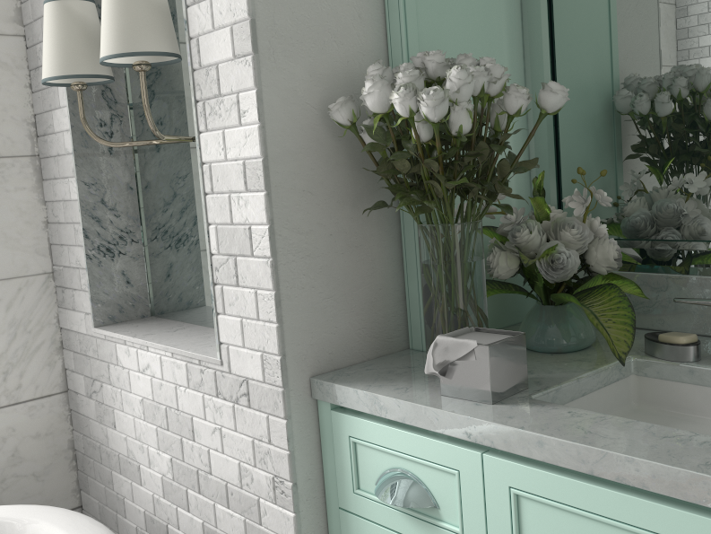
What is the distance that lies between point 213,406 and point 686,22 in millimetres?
1347

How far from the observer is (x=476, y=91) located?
1.46 m

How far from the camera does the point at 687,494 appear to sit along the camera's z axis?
106 centimetres

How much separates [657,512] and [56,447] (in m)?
2.01

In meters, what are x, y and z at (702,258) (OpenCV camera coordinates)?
(0.75, -0.02, 1.72)

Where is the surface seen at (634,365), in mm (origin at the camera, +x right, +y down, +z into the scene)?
(574, 203, 1635)

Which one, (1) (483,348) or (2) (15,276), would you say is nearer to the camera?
(1) (483,348)

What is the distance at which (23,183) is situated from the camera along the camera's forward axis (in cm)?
244

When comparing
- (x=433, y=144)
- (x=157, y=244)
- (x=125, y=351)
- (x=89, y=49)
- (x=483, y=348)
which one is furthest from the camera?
(x=157, y=244)

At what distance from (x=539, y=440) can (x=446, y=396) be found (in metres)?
0.26

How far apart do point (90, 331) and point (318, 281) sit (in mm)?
992

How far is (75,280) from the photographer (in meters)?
2.38

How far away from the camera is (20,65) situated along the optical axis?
2.42m

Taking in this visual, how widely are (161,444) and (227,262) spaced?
0.64m

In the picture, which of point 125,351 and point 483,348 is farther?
point 125,351

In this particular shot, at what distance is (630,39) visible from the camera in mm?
1789

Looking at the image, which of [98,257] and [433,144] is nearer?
[433,144]

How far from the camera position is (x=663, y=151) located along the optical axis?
1.77 meters

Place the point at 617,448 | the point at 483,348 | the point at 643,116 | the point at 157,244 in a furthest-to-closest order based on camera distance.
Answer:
the point at 157,244 > the point at 643,116 > the point at 483,348 > the point at 617,448

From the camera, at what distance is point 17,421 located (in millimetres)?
2464

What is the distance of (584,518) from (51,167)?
1870 millimetres

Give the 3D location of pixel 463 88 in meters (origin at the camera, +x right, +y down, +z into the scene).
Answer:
(0.19, -0.32, 1.42)

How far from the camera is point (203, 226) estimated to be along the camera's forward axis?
7.00ft
